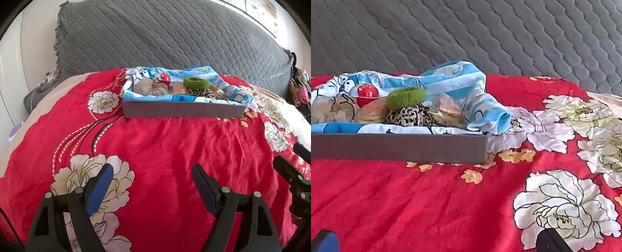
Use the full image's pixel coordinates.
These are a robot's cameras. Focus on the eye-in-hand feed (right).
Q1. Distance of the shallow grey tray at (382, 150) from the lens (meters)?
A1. 0.269 m

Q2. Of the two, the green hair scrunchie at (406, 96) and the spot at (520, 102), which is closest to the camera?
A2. the green hair scrunchie at (406, 96)

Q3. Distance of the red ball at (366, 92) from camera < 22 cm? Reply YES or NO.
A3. NO

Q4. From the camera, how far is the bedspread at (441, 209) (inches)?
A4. 8.0 in

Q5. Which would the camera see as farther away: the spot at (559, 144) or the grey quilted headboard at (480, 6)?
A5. the grey quilted headboard at (480, 6)

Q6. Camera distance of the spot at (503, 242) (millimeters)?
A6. 165 mm

